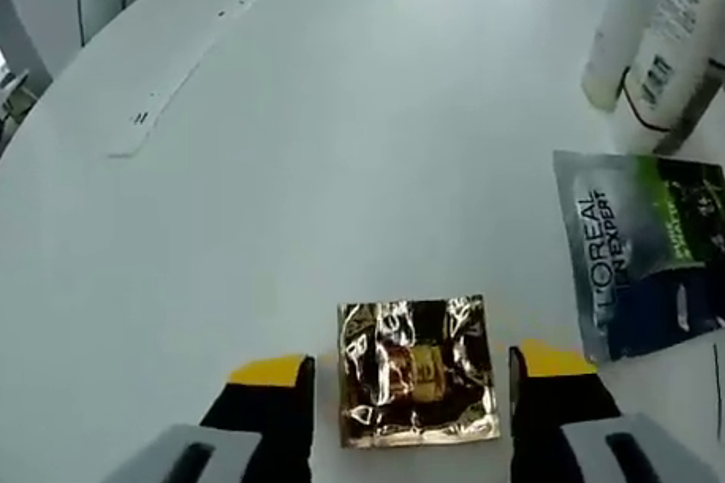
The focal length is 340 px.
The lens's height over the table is 0.144 metres.
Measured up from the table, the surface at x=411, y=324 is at 0.018 metres.
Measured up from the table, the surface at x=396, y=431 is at 0.016 metres.
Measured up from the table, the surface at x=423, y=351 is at 0.018 metres.
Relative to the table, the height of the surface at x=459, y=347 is 0.017 metres.
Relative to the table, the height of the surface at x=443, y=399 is 0.017 metres.
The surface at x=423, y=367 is 0.018 metres above the table.
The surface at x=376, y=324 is 0.018 metres above the table.
